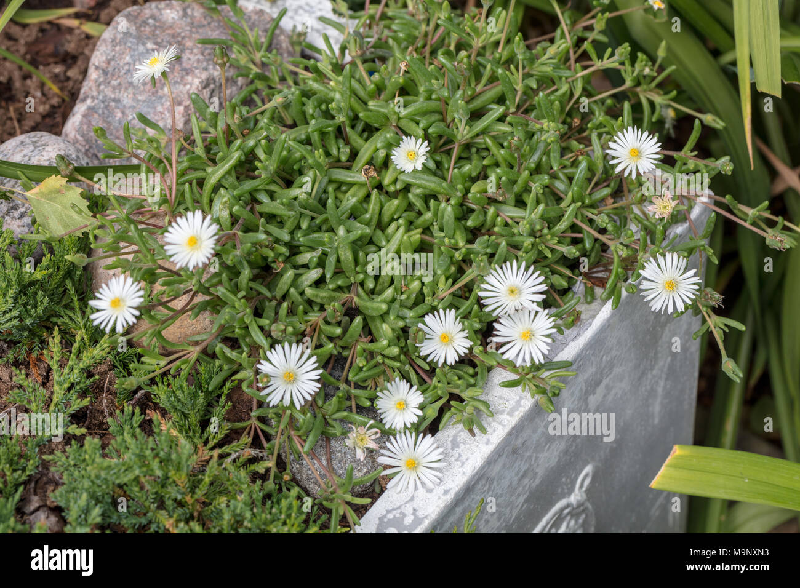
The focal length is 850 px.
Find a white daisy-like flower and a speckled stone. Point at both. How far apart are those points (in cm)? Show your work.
White daisy-like flower: pixel (512, 288), depth: about 33.3 cm
Speckled stone: pixel (338, 450), depth: about 35.1 cm
Difference in the image plane: about 9.6 cm
Depth difference = 35.1 - 33.3 = 1.8 cm
Straight-line distance = sqrt(difference in the image plane^2 + depth difference^2) = sqrt(9.6^2 + 1.8^2) = 9.8 cm
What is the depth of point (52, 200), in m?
0.351
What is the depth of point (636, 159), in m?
0.350
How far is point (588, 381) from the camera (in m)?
0.366
